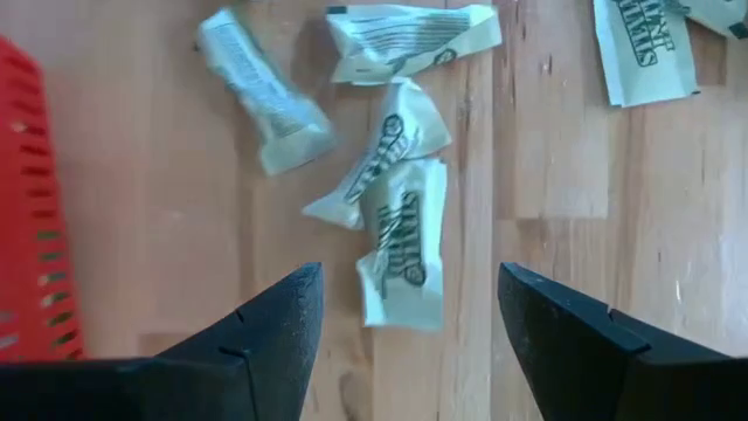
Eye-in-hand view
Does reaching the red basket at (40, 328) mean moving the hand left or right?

Left.

